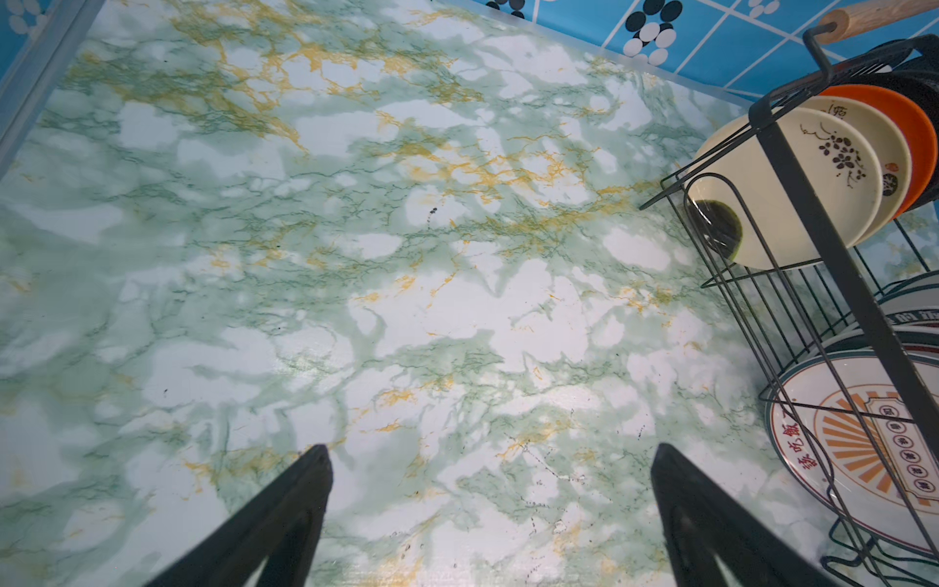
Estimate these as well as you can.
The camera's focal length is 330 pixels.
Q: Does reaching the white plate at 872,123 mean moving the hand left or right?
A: right
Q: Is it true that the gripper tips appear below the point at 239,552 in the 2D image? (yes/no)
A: no
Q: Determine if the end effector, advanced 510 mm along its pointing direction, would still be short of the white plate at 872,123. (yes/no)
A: no
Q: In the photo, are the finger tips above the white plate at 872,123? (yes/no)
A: no
